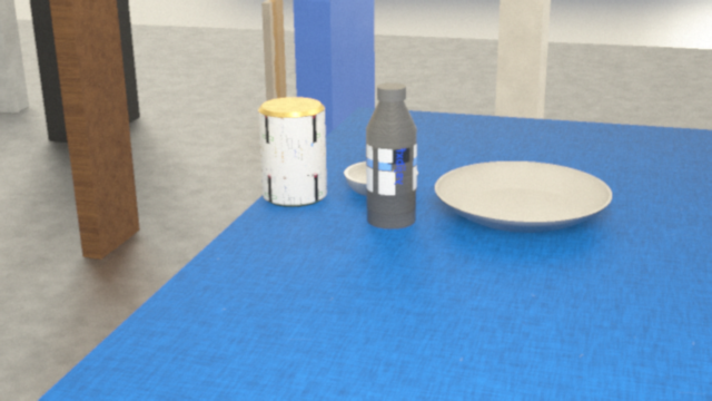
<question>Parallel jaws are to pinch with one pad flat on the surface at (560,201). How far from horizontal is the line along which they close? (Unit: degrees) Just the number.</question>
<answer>89</answer>
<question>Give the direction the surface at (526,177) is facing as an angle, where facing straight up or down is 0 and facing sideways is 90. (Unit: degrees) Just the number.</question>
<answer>35</answer>
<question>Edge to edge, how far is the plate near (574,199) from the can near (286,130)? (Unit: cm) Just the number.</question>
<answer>12.6</answer>
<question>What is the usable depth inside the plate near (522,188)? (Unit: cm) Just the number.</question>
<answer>2.3</answer>
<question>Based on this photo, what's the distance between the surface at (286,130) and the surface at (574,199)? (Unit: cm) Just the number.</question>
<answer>33.2</answer>
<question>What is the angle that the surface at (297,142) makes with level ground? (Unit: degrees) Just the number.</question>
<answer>90</answer>
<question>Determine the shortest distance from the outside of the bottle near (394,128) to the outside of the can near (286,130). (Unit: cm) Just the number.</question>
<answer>6.8</answer>
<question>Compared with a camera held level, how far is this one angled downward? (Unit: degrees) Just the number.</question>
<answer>21</answer>
